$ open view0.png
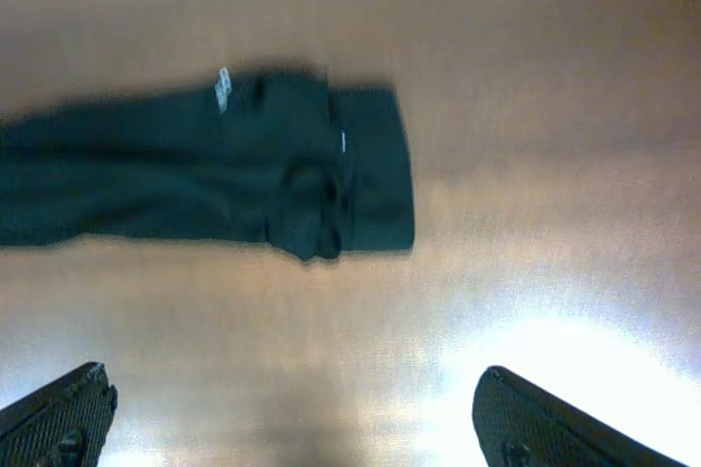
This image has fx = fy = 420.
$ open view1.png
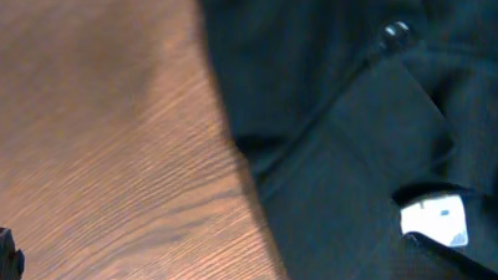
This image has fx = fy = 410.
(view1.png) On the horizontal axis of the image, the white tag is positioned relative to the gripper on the right.
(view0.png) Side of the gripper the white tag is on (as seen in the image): left
